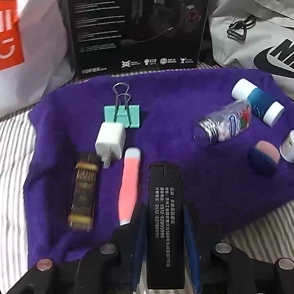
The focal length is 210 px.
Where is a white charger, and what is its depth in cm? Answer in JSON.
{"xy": [109, 140], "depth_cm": 20.0}
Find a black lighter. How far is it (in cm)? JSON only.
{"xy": [165, 208], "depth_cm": 11.8}
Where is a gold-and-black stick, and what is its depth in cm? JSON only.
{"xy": [84, 192], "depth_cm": 18.2}
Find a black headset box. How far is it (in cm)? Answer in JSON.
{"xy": [140, 8], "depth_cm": 24.1}
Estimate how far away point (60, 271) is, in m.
0.068
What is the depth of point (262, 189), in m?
0.209
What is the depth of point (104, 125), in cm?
21.0
